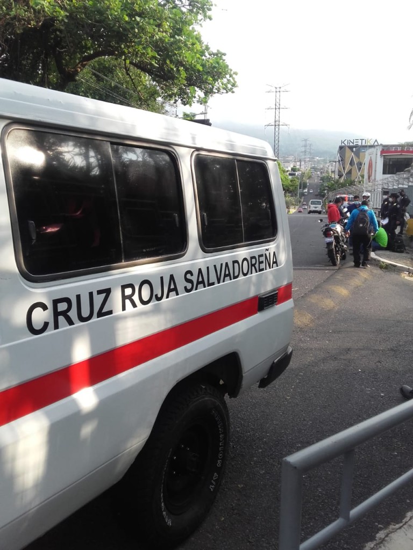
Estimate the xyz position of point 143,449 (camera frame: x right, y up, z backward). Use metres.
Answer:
(-0.32, -0.91, -2.61)

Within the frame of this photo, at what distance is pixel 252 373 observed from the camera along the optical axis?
3529 mm

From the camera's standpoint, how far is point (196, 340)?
2.86m

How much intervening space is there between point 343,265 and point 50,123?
11.6m

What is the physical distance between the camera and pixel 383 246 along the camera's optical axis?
14.2m

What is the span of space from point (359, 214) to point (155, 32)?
19.8 feet

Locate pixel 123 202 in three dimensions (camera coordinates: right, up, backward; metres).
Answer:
(-0.40, 0.35, -2.46)

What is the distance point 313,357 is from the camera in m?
6.13

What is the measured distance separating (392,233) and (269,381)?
41.3ft

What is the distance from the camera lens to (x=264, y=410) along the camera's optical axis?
4.67 metres

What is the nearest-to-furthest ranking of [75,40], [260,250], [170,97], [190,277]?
1. [190,277]
2. [260,250]
3. [75,40]
4. [170,97]

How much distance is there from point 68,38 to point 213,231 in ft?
31.7

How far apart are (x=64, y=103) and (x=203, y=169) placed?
43.5 inches

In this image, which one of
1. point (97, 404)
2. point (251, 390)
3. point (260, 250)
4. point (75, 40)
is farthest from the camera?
point (75, 40)

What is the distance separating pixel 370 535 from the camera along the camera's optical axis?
2.98 meters

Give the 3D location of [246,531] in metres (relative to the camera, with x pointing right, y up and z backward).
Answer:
(0.24, -1.53, -3.01)

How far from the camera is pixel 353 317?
7.99m

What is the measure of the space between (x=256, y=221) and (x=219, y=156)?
0.64 metres

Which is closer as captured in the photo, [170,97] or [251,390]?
[251,390]

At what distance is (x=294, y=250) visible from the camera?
1653 cm

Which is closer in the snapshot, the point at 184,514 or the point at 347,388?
the point at 184,514

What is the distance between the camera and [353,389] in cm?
518

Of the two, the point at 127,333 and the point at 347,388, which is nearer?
the point at 127,333
